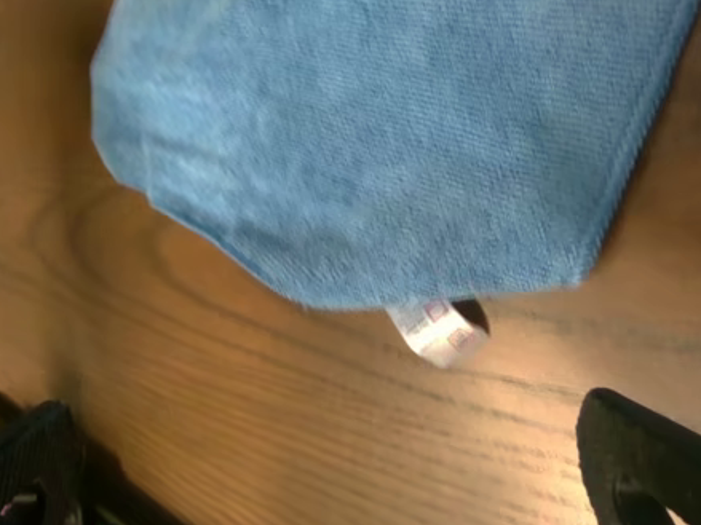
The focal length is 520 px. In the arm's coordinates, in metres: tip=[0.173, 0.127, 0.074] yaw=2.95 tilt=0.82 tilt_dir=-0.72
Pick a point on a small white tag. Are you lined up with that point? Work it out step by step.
Small white tag: pixel (443, 337)
Where the gripper would land if it went straight down: (511, 349)
Error right in the image ≈ -0.019 m
Error up in the image ≈ 0.001 m
Image right, in the arm's axes = (cos(yaw), sin(yaw)) = (cos(2.95), sin(2.95)) = (-0.982, 0.190)
Image up, in the arm's axes = (-sin(yaw), cos(yaw)) = (-0.190, -0.982)
Move = error right × image right + error up × image up = -0.019 × (-0.982, 0.190) + 0.001 × (-0.190, -0.982) = (0.018, -0.005) m
Goal = tip + move = (0.173, 0.127) + (0.018, -0.005) = (0.191, 0.122) m
Length of the move = √(0.018² + (-0.005)²) = 0.019 m
Lined up (within 0.02 m)? 0.019 < 0.02, so yes
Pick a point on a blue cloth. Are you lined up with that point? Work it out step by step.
Blue cloth: pixel (376, 114)
Where the gripper would land if it went straight down: (511, 349)
Error right in the image ≈ -0.052 m
Error up in the image ≈ 0.079 m
Image right, in the arm's axes = (cos(yaw), sin(yaw)) = (cos(2.95), sin(2.95)) = (-0.982, 0.190)
Image up, in the arm's axes = (-sin(yaw), cos(yaw)) = (-0.190, -0.982)
Move = error right × image right + error up × image up = -0.052 × (-0.982, 0.190) + 0.079 × (-0.190, -0.982) = (0.036, -0.087) m
Goal = tip + move = (0.173, 0.127) + (0.036, -0.087) = (0.209, 0.040) m
Length of the move = √(0.036² + (-0.087)²) = 0.094 m
Lined up (within 0.02 m)? 0.094 ≥ 0.02, so no
